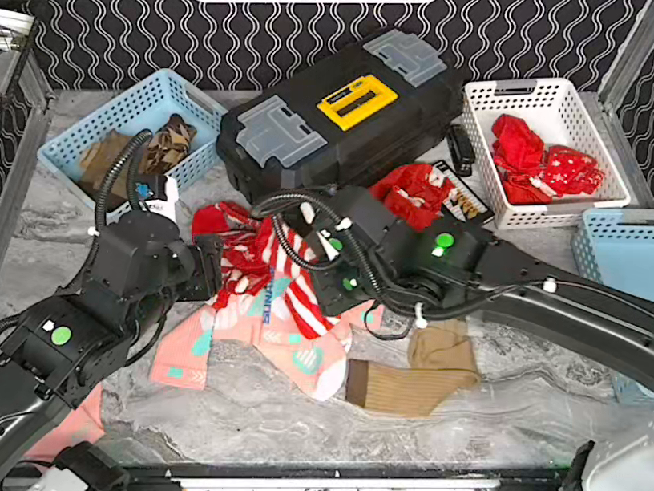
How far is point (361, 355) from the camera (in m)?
0.90
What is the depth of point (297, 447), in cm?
81.6
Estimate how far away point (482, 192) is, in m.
1.06
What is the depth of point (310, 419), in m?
0.84
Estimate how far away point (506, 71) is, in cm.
122.6
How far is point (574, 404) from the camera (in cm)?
84.9
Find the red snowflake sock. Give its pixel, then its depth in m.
(571, 172), 1.025 m
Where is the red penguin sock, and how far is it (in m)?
(518, 152), 1.031 m
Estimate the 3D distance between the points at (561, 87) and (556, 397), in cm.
57.7
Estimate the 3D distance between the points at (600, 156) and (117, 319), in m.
0.87
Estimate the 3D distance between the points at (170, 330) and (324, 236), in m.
0.44
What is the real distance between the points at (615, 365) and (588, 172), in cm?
53.4
